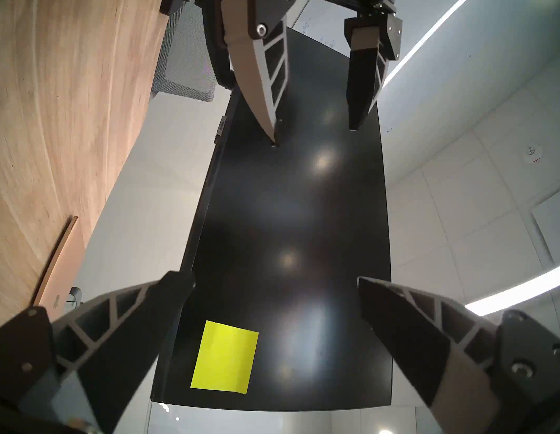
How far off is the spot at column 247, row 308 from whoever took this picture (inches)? Approximately 13 inches.
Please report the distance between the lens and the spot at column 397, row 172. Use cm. It's 269 centimetres away.
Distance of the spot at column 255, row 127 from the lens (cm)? The depth is 45 centimetres.
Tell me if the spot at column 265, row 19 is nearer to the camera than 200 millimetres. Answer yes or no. Yes.
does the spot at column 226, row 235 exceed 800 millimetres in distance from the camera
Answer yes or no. No.
